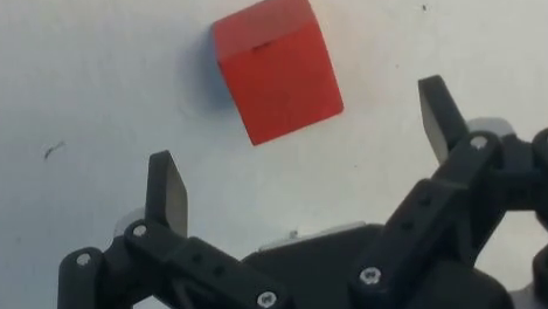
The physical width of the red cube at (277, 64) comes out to 4.9 centimetres.
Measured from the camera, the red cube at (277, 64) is 33.0 centimetres away.
